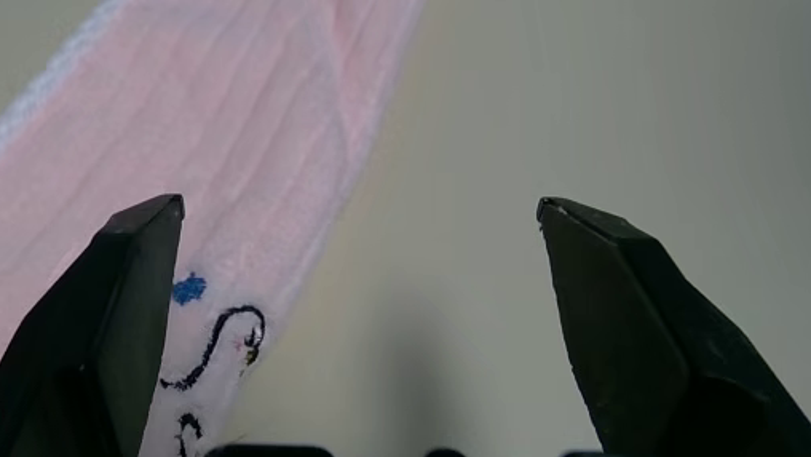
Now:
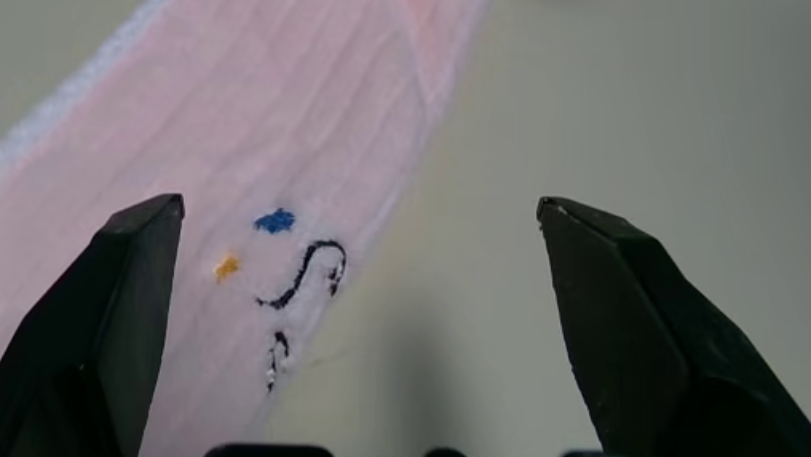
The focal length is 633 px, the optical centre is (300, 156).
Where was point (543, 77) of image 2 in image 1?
[478, 101]
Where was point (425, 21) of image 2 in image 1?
[352, 50]
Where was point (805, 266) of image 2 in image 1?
[747, 293]
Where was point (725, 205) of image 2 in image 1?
[665, 231]
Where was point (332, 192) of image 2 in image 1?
[249, 250]
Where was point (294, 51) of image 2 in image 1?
[213, 95]
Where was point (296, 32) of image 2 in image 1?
[216, 73]
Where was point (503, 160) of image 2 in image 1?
[433, 198]
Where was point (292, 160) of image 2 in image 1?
[208, 217]
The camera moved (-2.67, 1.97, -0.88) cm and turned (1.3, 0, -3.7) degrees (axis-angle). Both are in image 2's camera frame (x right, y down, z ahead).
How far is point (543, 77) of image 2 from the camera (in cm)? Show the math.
Same point in image 1: (478, 101)
Lens distortion: small
Corrected for the turn = (478, 101) rotated by (-1.3, 0, 3.7) degrees = (480, 127)
Disparity in x = 480 - 543 = -63 px
Pixels from centre = 480 - 300 = 180 px
Depth = (focal length * move right - pixels from centre * move ahead) / disparity = (633 * (-2.67) - 180 * (-0.88)) / (-63) = (-1690.11 - (-158.4)) / (-63) = -1531.71 / (-63) = 24.3 cm
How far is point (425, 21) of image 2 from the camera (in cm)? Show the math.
Same point in image 1: (352, 50)
Lens distortion: small
Corrected for the turn = (352, 50) rotated by (-1.3, 0, 3.7) degrees = (358, 68)
Disparity in x = 358 - 425 = -67 px
Pixels from centre = 358 - 300 = 58 px
Depth = (focal length * move right - pixels from centre * move ahead) / disparity = (633 * (-2.67) - 58 * (-0.88)) / (-67) = (-1690.11 - (-51.04)) / (-67) = -1639.07 / (-67) = 24.5 cm
